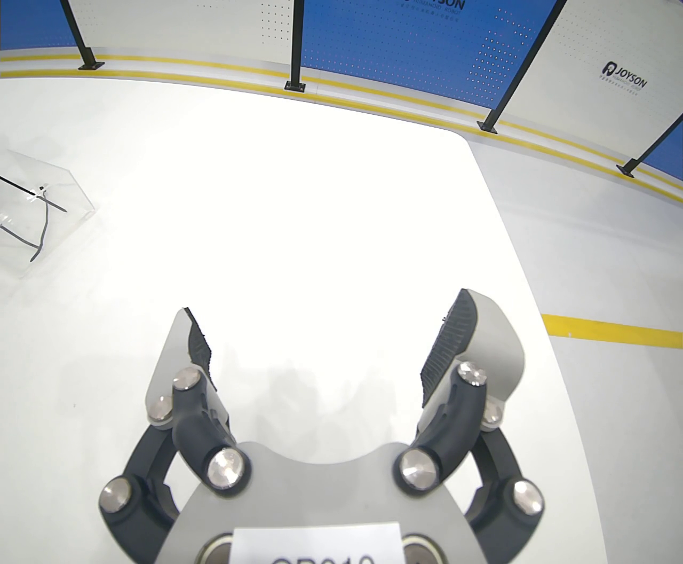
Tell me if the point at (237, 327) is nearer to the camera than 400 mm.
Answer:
yes
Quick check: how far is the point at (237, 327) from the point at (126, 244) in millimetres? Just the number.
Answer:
134
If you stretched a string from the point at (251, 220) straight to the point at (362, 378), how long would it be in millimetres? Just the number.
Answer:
183
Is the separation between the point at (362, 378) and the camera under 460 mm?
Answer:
yes
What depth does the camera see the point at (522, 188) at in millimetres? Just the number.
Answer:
1591
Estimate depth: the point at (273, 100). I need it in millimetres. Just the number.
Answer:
403
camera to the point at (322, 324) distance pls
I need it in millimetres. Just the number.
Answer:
213
